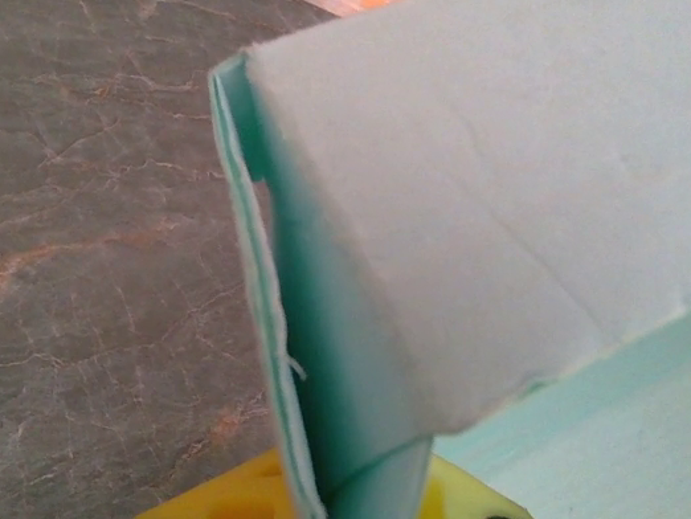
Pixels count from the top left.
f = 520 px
- In this picture, how far from the camera is the table at (35, 215), in centimeters? Digits only.
= 22.4
- Depth check: which is nearer the camera, the point at (168, 160) or the point at (85, 355)?
= point at (85, 355)
- The point at (44, 466) — depth, in centimeters? Digits only.
= 18.4
- depth of the point at (84, 73)
(Unit: centimeters) Digits only.
= 27.2
